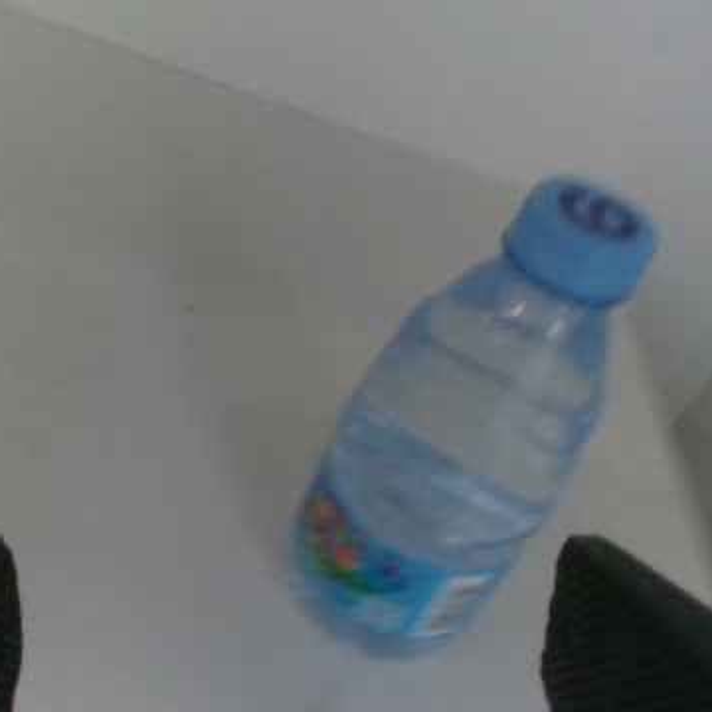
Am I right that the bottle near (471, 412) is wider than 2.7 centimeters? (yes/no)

yes

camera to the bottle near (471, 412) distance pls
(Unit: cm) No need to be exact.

22 centimeters

